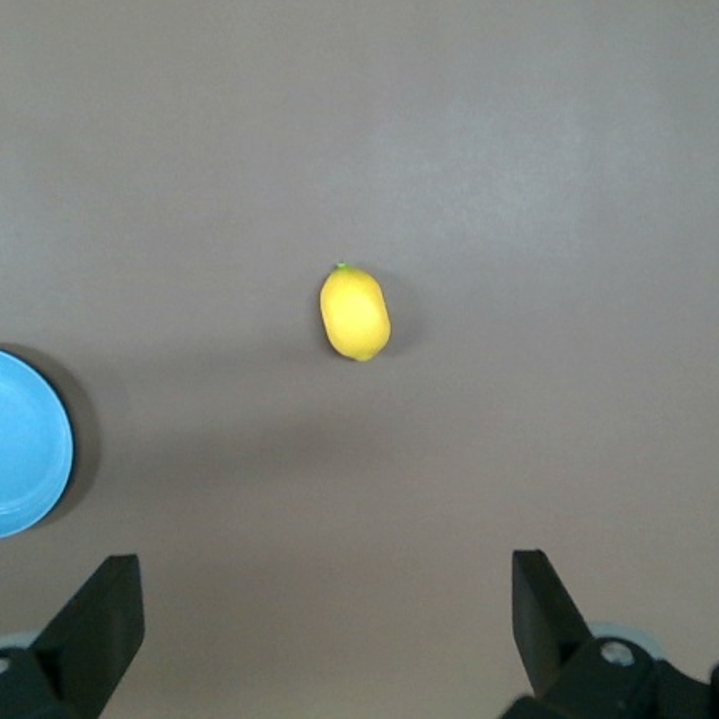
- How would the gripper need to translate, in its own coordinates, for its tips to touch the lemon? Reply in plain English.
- 0.3 cm right, 2.2 cm up and 40.2 cm forward to reach the lemon.
